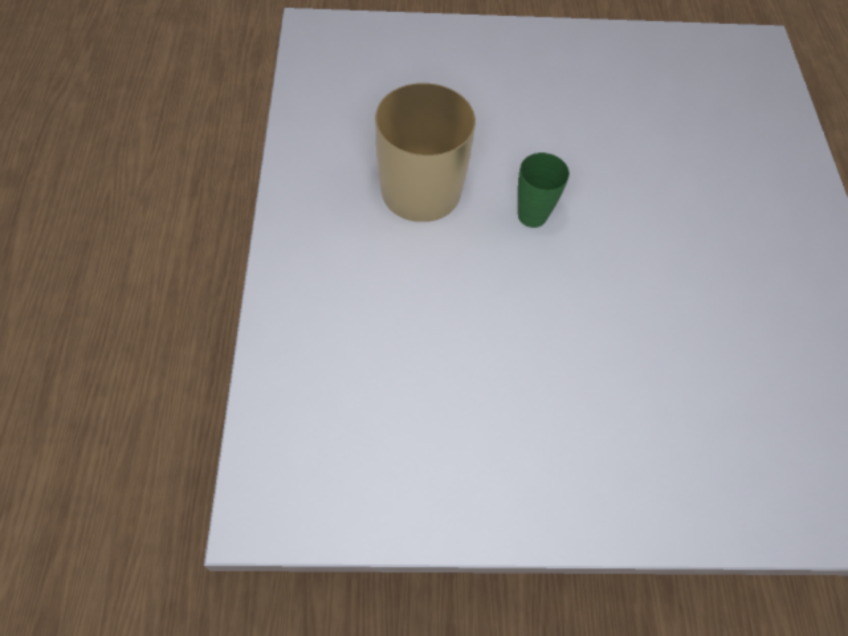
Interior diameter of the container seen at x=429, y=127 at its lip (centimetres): 11.7
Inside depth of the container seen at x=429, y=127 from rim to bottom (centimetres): 12.4
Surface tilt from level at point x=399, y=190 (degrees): 87
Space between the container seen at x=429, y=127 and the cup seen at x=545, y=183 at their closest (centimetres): 6.3
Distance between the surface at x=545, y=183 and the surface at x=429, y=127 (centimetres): 16.9
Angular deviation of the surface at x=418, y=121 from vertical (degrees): 2
